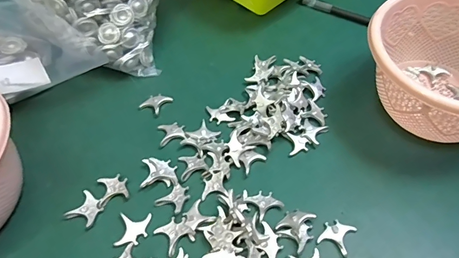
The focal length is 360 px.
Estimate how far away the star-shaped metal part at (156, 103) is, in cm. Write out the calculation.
Endpoints: (139, 108), (173, 98)
True size ≈ 3.6 cm
Size in the image = √((173 − 139)² + (108 − 98)²) = 35 px
Distance from the camera = focal length × true size / size in the image = 360 × 3.6 / 35 = 37.0 cm
